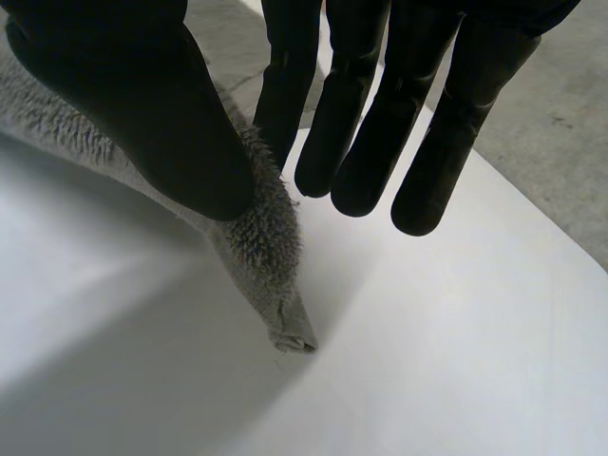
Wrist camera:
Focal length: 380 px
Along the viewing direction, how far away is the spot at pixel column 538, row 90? 542 millimetres
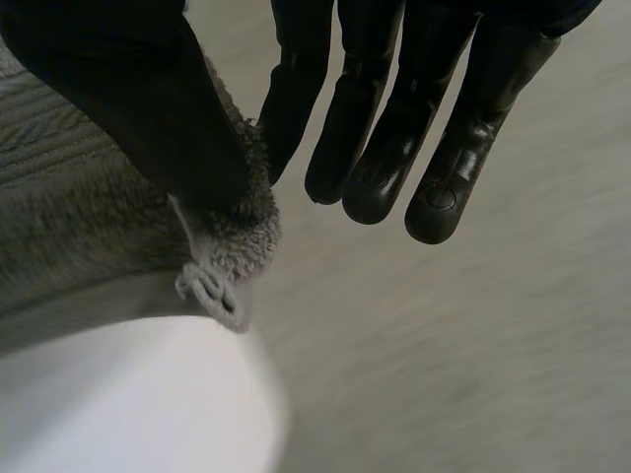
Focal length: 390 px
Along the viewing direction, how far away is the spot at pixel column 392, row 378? 590 millimetres
